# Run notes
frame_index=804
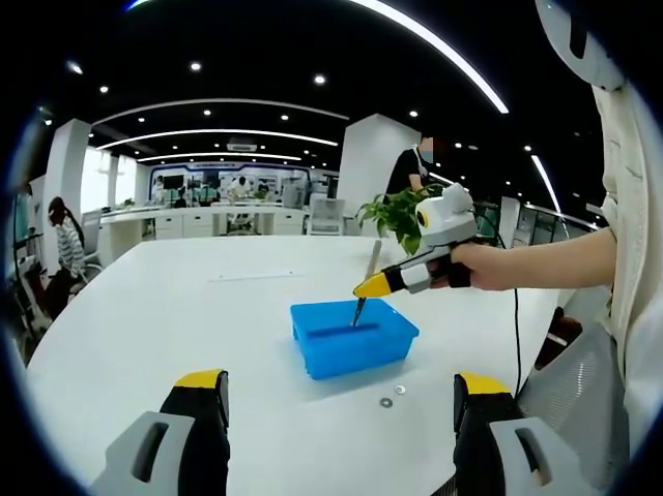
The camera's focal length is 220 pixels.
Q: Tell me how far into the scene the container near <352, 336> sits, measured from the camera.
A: About 35.8 cm.
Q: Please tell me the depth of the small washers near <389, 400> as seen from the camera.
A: Looks like 23.5 cm.
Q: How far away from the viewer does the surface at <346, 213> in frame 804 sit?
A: The camera is 341.8 cm from the surface at <346, 213> in frame 804.
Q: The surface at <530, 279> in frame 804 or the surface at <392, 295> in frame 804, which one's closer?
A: The surface at <530, 279> in frame 804.
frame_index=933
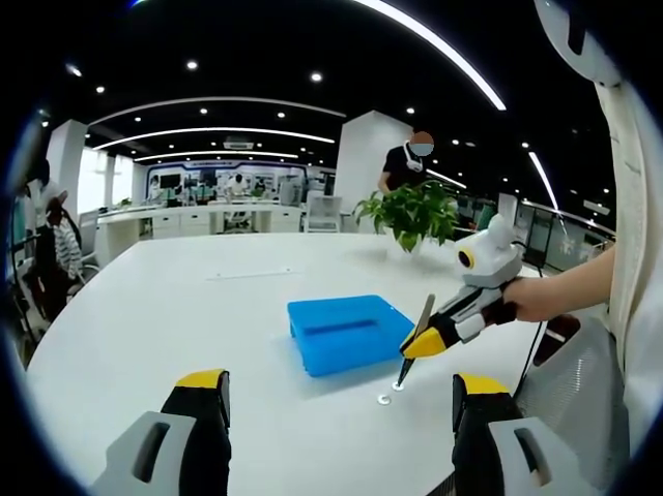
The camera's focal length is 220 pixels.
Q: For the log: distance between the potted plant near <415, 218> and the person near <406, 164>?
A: The distance is about 107.6 cm.
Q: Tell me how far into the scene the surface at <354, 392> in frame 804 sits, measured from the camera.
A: Around 24.3 cm.
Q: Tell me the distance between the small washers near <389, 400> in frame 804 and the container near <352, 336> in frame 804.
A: My estimate is 14.0 cm.
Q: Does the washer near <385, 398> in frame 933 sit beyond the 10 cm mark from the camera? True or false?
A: true
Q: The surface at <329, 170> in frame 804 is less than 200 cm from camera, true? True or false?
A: false
